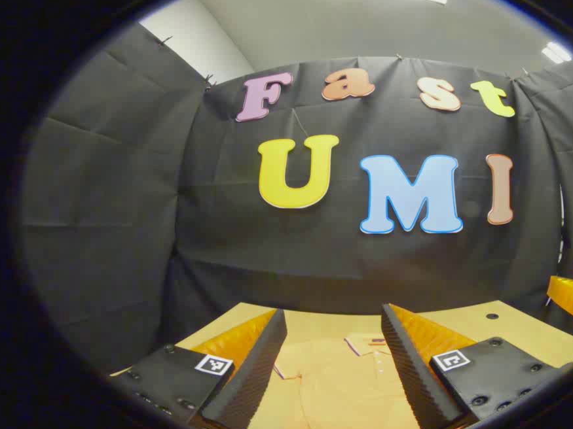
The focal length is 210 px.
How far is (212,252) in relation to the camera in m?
0.96

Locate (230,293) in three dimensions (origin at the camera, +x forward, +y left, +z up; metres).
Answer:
(0.912, 0.282, -0.420)

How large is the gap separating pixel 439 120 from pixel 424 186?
0.41 meters

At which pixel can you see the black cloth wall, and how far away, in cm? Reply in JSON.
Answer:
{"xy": [338, 263], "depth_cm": 76.6}

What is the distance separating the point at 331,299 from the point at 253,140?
90.6 centimetres

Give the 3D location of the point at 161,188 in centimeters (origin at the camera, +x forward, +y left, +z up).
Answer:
(102.2, 71.4, 16.2)

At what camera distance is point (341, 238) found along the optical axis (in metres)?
0.78

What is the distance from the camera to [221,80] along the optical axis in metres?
1.44

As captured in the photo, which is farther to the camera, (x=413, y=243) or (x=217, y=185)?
(x=217, y=185)

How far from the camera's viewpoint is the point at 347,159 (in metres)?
0.82

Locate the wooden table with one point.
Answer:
(520, 333)

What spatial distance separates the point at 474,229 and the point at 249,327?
2.950 feet

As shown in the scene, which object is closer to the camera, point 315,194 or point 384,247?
point 384,247

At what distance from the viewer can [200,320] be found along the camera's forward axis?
979 millimetres

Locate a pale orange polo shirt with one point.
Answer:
[338,388]

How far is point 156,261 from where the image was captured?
929 mm

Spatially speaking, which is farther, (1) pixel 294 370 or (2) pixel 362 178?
(2) pixel 362 178

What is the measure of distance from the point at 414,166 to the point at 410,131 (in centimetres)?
19.6

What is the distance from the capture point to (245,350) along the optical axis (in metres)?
0.09

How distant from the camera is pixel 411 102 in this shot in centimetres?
73.4
